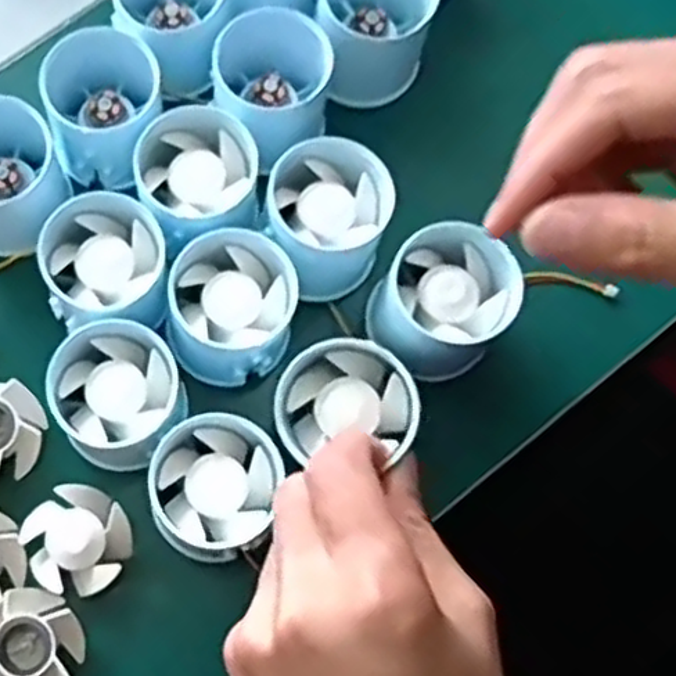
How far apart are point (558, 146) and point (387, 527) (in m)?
0.12

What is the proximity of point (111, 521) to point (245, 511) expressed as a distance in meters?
0.06

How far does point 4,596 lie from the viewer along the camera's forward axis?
33.5cm

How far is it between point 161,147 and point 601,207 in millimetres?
195

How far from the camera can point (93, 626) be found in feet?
1.17

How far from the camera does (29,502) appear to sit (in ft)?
1.20

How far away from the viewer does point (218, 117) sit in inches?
15.06

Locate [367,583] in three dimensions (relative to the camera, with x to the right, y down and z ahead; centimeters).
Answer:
(0.8, 7.2, 26.1)

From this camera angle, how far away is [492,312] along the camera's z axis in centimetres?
37.4

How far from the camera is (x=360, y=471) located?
0.29 metres

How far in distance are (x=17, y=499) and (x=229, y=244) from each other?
142 millimetres

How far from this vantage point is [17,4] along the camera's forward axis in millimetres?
443

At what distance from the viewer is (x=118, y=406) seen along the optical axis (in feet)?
1.14

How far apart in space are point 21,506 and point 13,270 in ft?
0.37

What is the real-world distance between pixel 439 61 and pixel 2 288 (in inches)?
9.58

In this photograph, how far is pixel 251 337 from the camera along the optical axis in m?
0.36

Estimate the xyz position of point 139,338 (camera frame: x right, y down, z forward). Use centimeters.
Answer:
(-8.0, 0.0, 34.9)

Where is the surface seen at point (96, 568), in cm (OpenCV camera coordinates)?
(-9.9, 9.5, 35.0)
